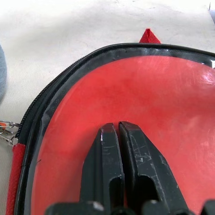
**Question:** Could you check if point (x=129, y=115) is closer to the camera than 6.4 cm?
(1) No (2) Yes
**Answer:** (1)

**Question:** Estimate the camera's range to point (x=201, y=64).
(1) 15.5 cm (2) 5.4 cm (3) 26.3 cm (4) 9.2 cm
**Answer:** (1)

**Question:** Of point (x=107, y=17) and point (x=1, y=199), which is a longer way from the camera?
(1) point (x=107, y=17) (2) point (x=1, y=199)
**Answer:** (1)

